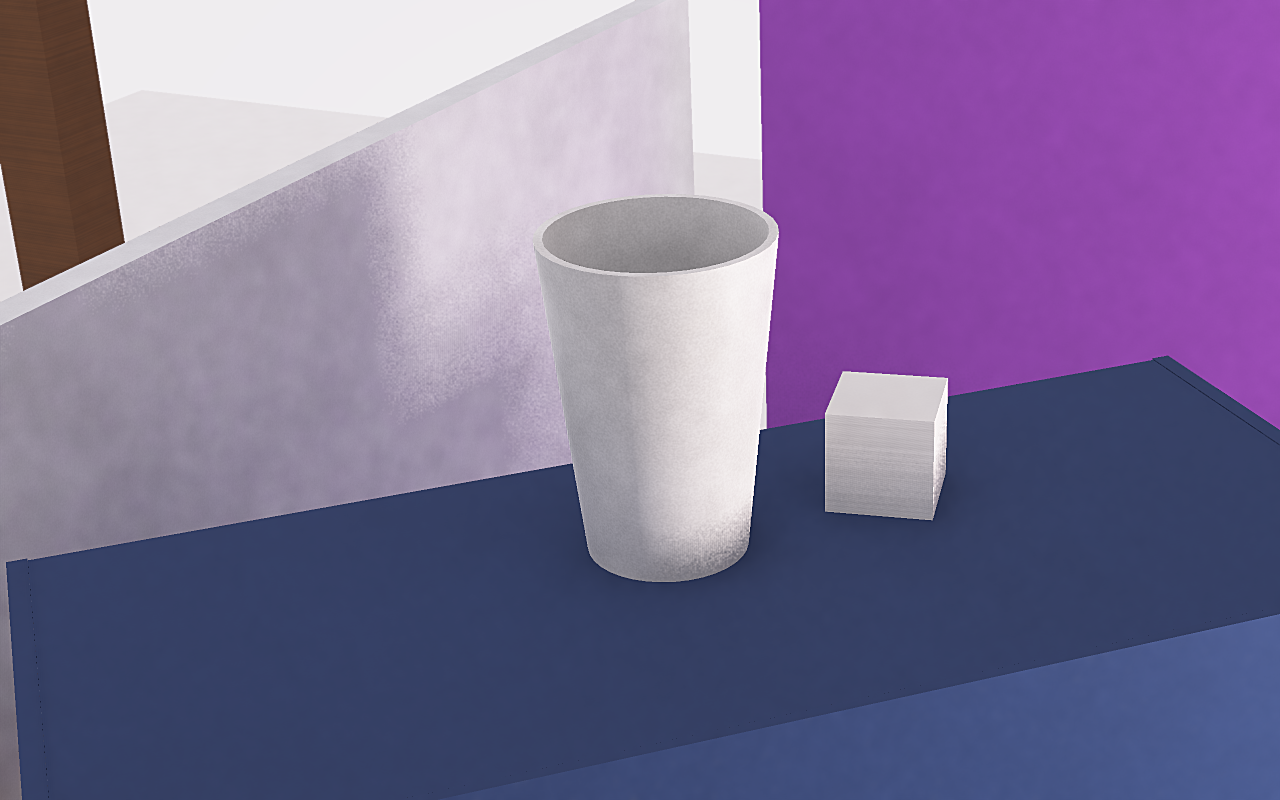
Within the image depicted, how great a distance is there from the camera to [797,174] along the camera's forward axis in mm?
1342

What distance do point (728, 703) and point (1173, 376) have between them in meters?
0.292

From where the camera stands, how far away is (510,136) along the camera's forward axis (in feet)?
3.849

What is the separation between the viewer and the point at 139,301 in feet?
2.975

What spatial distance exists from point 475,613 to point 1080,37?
2.344ft

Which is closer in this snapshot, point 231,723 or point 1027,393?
point 231,723

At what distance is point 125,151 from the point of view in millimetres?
6077

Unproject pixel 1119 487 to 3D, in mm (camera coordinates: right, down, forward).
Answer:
(170, 31, 708)

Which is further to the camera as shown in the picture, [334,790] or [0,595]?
[0,595]

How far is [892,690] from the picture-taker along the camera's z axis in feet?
1.950

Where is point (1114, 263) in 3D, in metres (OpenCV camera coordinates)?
(0.299, -0.086, 1.261)

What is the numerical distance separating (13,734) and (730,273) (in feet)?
1.457

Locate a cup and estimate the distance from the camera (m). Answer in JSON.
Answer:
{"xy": [661, 373], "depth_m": 0.620}

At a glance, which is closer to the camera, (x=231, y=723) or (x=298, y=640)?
(x=231, y=723)

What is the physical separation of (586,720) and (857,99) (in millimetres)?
786

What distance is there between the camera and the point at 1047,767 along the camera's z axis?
0.619 m

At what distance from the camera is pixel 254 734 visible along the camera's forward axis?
58.7 cm

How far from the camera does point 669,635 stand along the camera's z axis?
62.9 cm
